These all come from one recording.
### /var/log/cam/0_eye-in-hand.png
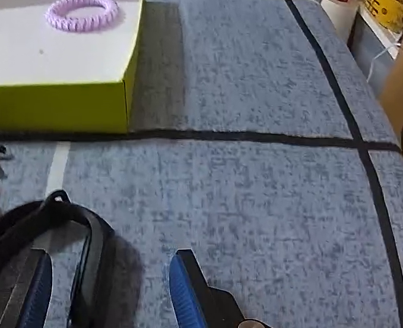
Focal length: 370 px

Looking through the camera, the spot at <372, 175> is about 17.6 cm away.
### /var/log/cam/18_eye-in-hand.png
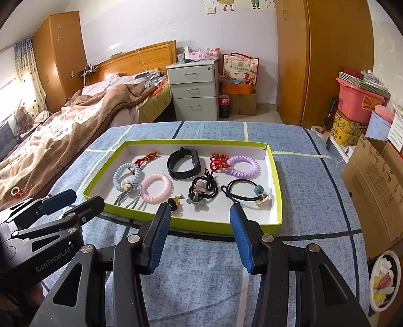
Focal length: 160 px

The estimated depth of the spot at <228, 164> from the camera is 24.3 cm.
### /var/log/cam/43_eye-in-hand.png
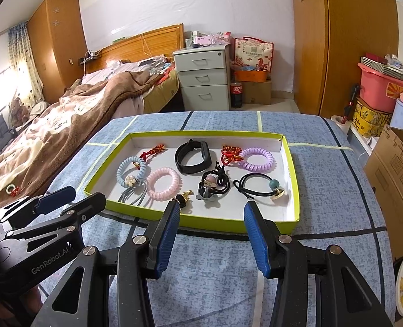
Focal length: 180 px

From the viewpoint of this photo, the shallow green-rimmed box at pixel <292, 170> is 19.2 cm away.
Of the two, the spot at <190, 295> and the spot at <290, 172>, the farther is the spot at <290, 172>.
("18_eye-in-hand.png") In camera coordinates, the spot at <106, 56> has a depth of 154.3 cm.
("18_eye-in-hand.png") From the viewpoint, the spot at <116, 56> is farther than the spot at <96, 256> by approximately 140.7 cm.
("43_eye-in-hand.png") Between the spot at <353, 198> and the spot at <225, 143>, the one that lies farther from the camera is the spot at <225, 143>.
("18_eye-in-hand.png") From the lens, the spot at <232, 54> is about 130.8 cm away.
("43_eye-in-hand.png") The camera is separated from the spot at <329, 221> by 16.1 cm.
